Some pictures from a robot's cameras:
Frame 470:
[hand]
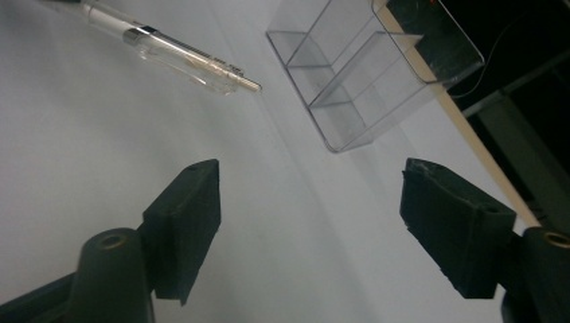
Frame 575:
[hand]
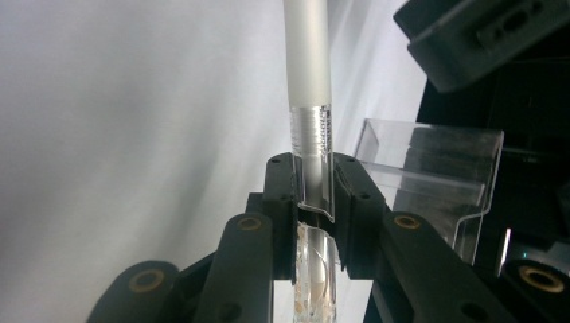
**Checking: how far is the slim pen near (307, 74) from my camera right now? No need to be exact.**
The depth is 8 cm.

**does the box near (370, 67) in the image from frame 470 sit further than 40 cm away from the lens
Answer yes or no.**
no

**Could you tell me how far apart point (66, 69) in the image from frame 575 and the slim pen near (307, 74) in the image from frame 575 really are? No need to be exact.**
Looks like 6 cm.

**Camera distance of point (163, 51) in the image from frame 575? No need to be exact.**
The camera is 9 cm from point (163, 51) in the image from frame 575.

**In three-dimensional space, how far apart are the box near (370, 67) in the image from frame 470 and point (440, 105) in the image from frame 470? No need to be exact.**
Close to 22 cm.

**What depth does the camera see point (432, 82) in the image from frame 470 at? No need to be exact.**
I'd estimate 17 cm.

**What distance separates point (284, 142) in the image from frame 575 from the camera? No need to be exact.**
About 16 cm from the camera.

